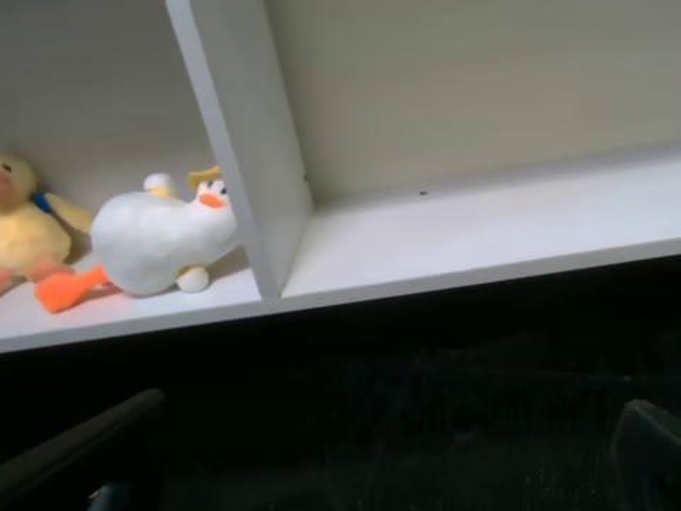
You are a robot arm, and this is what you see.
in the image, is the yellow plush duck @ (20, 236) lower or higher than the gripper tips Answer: Higher
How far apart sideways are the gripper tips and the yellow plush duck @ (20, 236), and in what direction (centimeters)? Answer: Left 32.1 cm
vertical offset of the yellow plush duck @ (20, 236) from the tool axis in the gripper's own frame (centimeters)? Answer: Down 9.3 cm
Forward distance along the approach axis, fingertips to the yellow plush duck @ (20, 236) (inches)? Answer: 10.7 in
